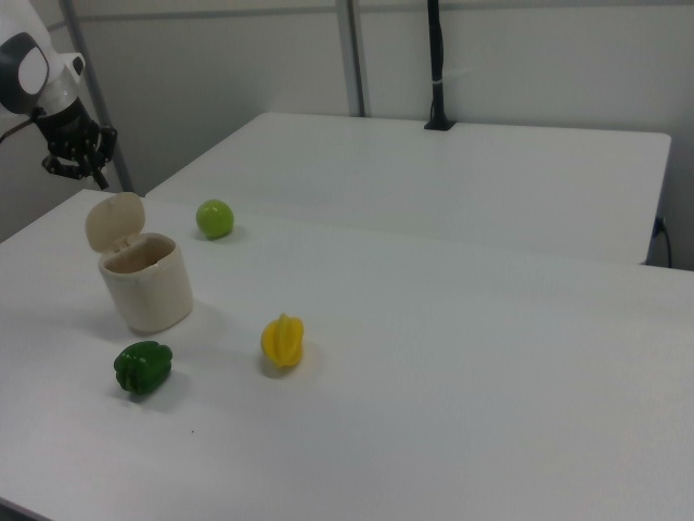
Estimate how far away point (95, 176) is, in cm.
110.6
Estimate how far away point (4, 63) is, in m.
0.82
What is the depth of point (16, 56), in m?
0.84
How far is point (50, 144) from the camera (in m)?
1.03
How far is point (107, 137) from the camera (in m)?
1.08
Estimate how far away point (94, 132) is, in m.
1.06
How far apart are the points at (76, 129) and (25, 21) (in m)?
0.18
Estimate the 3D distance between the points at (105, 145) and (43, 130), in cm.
10.7
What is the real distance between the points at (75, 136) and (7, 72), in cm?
19.3
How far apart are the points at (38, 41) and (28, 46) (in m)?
0.05
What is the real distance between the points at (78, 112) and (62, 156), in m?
0.09
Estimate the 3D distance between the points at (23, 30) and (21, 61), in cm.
6.2
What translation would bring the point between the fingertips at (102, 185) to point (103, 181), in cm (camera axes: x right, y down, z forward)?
0.8, -0.4, -1.6
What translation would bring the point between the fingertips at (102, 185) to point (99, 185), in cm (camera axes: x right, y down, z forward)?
0.1, 0.2, -1.8
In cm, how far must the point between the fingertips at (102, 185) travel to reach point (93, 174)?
3.7
